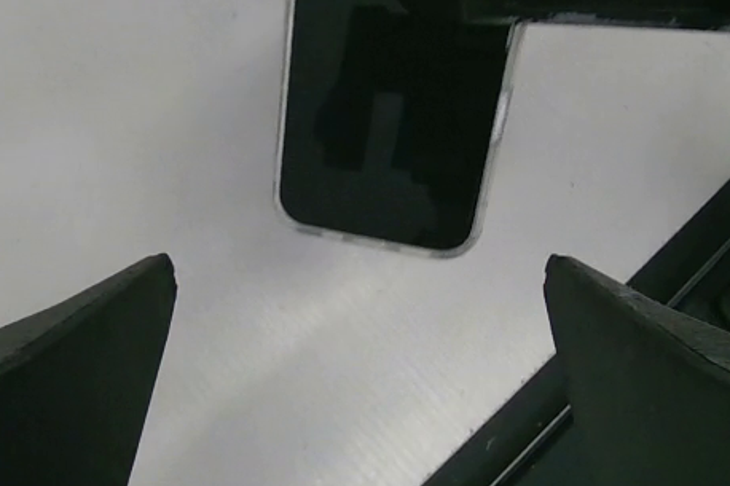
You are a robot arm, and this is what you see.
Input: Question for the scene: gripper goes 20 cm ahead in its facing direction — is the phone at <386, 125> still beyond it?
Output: No
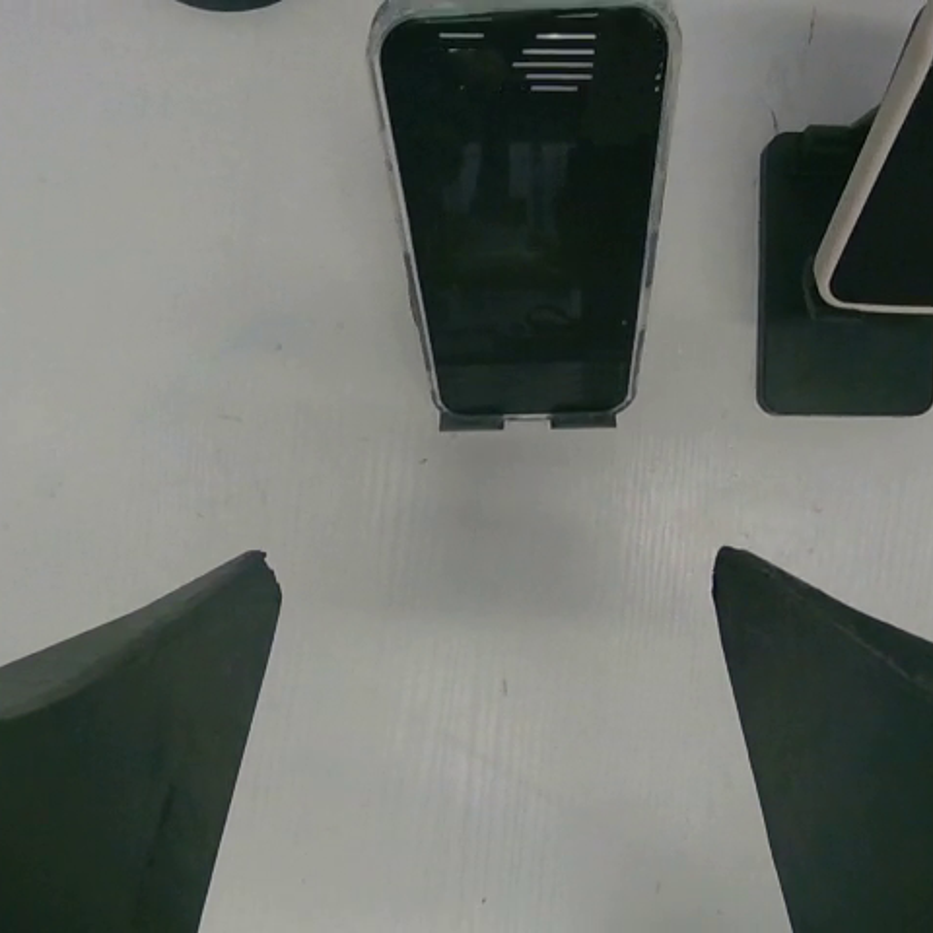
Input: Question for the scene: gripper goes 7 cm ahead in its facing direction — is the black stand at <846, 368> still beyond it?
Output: Yes
